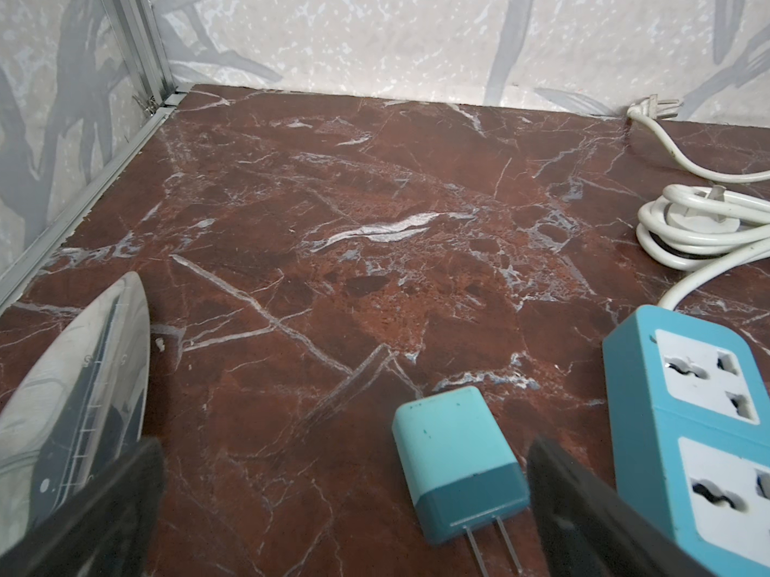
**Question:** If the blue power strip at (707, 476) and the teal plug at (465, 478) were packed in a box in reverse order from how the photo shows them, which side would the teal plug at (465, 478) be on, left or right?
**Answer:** Right.

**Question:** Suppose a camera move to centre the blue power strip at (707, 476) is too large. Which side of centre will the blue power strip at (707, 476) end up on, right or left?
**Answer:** Left.

